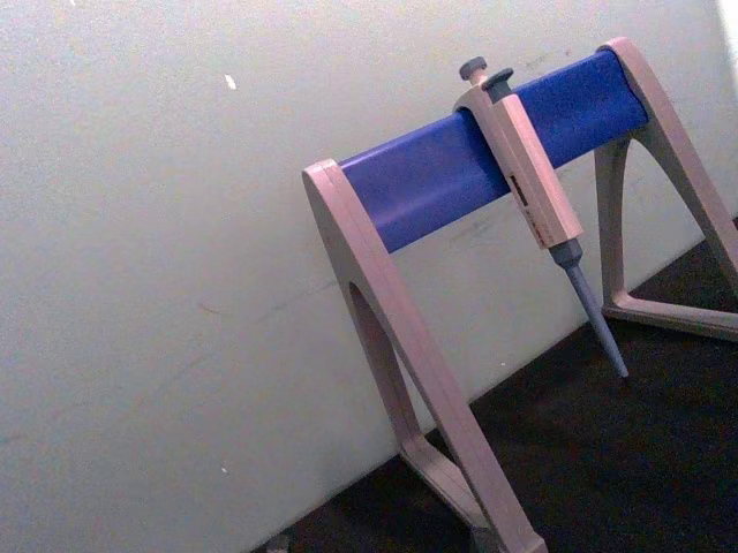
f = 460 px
what's the real distance the stand at <462, 173> to the spot at <287, 184>
A rough figure will do. Tell me briefly.
Estimated: 0.17 m.
What's the distance from my viewpoint to the stand at <462, 173>? A rough figure will do. Answer in a sentence.
I'd say 0.29 m.
Report the depth value at the spot at <107, 182>. A rough figure will do. Tell me briefly.
0.35 m from the camera.
For this image, is the camera closer to the spot at <287, 184> or not, when compared with the spot at <363, 165>? (Y/N)
N
Depth estimate for the spot at <228, 280>, please. A rough figure will do. Tell me briefly.
Close to 0.39 m.
between the spot at <631, 354> and the spot at <611, 471> which is further from camera
Tell me briefly.
The spot at <631, 354>, by depth.
